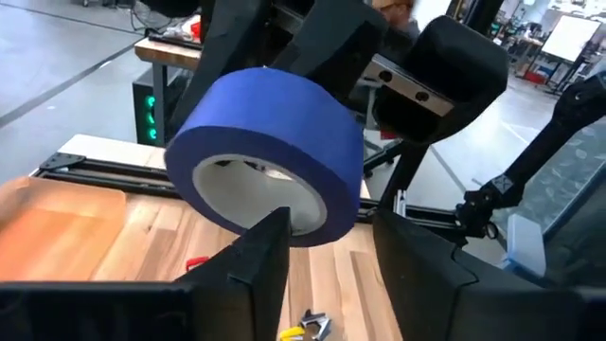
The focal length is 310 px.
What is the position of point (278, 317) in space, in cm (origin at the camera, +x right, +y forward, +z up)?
(-0.8, 8.7, -4.1)

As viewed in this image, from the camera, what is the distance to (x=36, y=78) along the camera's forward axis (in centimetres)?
254.4

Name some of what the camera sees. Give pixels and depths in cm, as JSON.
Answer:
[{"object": "roll", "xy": [270, 151], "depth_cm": 7.9}]

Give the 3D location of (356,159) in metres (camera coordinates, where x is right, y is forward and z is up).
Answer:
(0.015, 0.091, 0.004)

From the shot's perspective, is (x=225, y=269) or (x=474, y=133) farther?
(x=474, y=133)

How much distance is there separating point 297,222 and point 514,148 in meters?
4.17

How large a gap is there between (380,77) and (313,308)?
1.538 ft

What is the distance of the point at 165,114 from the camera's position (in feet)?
5.86

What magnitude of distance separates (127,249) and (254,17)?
1.798 feet

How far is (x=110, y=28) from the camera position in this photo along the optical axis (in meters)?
3.97

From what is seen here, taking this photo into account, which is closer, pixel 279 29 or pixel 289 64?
pixel 289 64

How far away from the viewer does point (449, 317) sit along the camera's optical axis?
6.1 cm

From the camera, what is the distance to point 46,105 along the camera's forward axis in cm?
226.2

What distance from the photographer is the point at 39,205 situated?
558 mm

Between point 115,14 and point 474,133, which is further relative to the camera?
point 115,14

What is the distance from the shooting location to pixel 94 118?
2.26 metres

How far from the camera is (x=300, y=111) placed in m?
0.08

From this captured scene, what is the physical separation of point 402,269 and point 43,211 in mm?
695
